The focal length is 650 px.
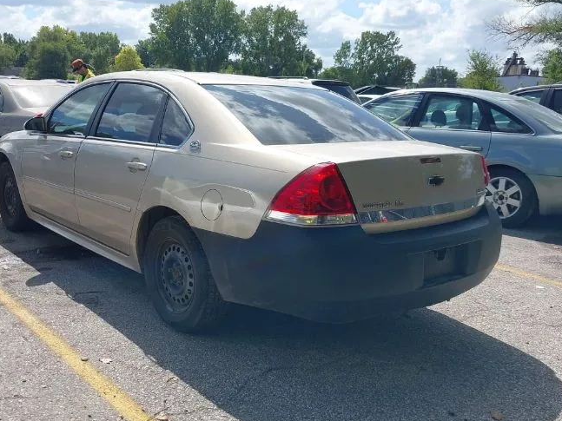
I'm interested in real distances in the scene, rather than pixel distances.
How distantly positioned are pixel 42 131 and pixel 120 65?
255 ft

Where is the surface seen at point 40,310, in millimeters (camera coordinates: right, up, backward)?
(-1672, -694, -4422)

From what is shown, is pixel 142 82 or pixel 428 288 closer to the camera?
pixel 428 288

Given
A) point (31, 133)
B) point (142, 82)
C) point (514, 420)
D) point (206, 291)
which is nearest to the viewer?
point (514, 420)

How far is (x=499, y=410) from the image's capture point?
3.35 m

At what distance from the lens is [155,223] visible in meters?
4.23

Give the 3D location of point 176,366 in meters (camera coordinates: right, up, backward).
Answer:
(-0.60, -0.90, -3.67)

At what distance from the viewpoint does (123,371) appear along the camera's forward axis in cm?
358

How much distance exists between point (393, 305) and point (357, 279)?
0.32 m

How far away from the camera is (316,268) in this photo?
3.29 m

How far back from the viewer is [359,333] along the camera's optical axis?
169 inches

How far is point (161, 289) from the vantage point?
168 inches

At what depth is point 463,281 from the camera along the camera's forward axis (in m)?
3.81

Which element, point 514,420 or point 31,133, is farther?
point 31,133

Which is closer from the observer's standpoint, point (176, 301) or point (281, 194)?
point (281, 194)

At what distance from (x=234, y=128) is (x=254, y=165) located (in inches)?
16.4

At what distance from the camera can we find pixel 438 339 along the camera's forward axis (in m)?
4.25

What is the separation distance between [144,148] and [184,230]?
72cm

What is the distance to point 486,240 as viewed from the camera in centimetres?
398

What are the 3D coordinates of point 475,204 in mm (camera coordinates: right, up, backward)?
(1206, 37, -4076)

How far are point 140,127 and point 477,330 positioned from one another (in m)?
2.71

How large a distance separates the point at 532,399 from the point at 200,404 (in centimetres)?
177

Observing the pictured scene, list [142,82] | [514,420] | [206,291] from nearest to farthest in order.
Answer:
[514,420] → [206,291] → [142,82]
